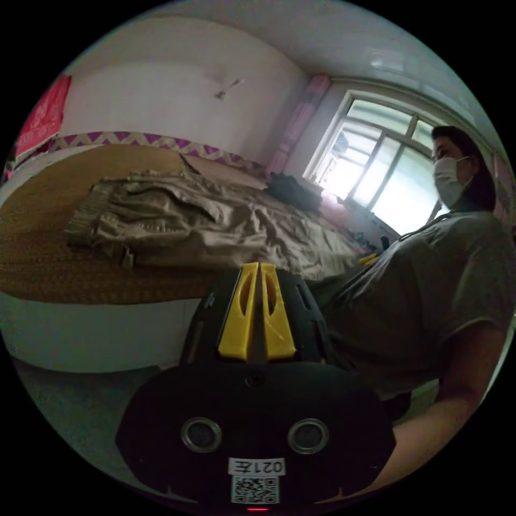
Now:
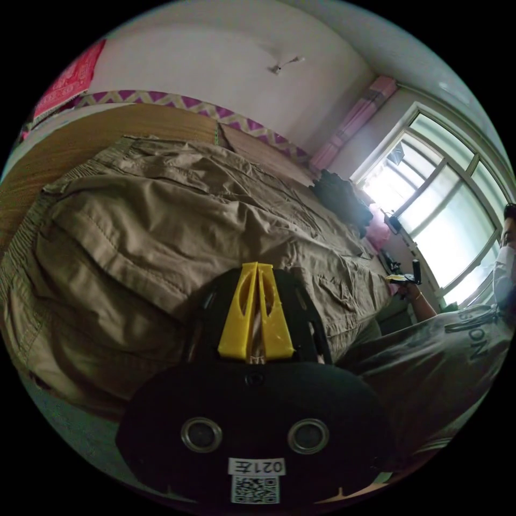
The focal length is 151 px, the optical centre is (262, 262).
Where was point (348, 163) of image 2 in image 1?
[298, 164]
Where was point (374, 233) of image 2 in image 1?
[332, 214]
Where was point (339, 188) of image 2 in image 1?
[286, 182]
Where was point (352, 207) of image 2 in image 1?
[302, 195]
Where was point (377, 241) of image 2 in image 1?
[336, 220]
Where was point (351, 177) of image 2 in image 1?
[303, 175]
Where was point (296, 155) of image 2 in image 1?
[253, 168]
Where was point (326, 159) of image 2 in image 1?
[279, 165]
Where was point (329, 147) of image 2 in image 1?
[279, 154]
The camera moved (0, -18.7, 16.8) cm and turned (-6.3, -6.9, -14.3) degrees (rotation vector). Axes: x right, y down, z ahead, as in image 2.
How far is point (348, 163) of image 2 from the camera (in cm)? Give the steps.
In image 1: (298, 164)
Lens distortion: too large to triangulate
Depth by eye ~ 184.8 cm
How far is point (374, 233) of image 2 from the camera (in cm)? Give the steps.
In image 1: (332, 214)
Lens distortion: too large to triangulate
Depth by eye ~ 125.3 cm
